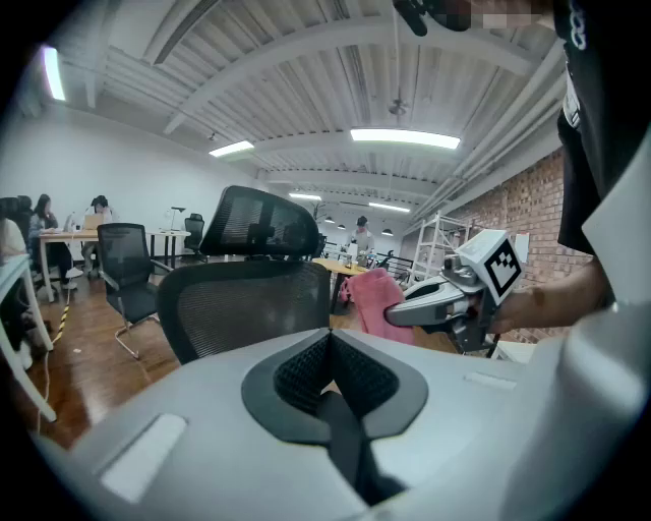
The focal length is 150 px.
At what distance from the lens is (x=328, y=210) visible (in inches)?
191.65

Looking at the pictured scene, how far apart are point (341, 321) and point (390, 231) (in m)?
3.430

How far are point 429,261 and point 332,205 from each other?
346.6cm

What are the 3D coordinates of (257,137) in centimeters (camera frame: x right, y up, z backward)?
(-145.3, 250.8, -255.6)

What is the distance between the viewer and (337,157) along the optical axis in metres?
3.010

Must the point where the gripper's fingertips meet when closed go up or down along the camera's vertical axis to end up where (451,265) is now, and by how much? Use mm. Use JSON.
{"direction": "up", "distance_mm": 43}

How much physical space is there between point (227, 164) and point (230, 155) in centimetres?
39.0

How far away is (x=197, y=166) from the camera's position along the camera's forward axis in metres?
2.503

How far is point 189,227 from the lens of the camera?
8.730ft

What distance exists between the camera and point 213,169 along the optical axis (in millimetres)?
2872

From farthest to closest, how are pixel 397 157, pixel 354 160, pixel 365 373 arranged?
pixel 354 160 > pixel 397 157 > pixel 365 373

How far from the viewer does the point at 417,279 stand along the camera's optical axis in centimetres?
305.2

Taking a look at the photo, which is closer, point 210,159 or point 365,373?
point 365,373

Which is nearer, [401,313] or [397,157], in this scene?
[401,313]

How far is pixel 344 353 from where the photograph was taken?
8.8 centimetres

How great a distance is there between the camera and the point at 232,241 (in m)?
0.296

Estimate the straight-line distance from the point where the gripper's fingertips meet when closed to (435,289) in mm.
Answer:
183

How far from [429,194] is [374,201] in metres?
1.608

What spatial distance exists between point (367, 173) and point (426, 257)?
7.837 ft

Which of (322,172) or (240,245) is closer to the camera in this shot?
(240,245)

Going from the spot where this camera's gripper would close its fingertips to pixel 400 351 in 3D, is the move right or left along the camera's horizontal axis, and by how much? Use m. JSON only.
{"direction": "right", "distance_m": 0.032}

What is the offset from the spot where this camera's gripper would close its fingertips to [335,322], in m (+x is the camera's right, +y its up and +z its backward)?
(0.090, -0.798, -1.849)

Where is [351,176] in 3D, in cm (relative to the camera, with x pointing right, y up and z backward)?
(59.1, 205.0, -356.5)

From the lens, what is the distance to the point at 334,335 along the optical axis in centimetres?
9.7

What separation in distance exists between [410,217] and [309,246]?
473.0 centimetres

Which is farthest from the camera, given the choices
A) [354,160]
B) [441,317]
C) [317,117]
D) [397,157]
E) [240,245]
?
[354,160]

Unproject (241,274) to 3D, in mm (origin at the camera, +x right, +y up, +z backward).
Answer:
(-198, -37, -326)
